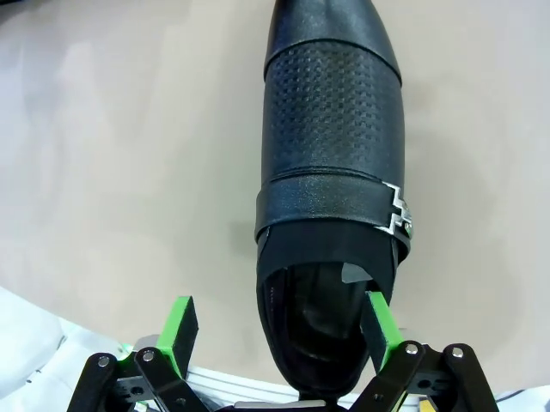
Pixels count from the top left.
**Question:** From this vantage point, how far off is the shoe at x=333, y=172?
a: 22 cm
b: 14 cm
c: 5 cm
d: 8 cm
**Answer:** b

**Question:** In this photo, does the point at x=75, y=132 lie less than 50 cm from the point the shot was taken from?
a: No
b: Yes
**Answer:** b

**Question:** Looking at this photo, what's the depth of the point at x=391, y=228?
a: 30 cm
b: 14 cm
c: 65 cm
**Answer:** b

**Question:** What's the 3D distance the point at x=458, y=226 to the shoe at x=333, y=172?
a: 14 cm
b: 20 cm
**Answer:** a

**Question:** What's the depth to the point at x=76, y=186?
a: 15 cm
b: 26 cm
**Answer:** b

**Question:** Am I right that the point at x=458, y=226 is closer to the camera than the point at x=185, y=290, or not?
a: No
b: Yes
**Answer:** b

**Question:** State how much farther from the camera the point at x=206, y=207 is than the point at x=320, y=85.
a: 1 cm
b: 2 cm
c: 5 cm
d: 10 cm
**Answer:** d

